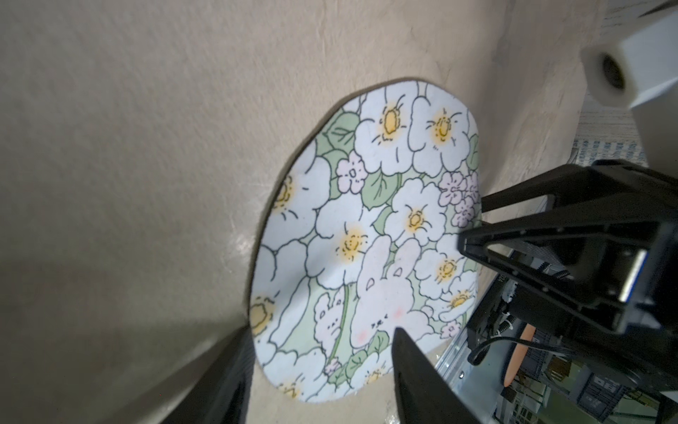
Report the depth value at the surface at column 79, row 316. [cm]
Around 6.1 cm.

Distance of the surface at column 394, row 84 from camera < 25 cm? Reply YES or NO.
YES

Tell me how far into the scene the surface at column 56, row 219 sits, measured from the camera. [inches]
I'd say 2.1 in.

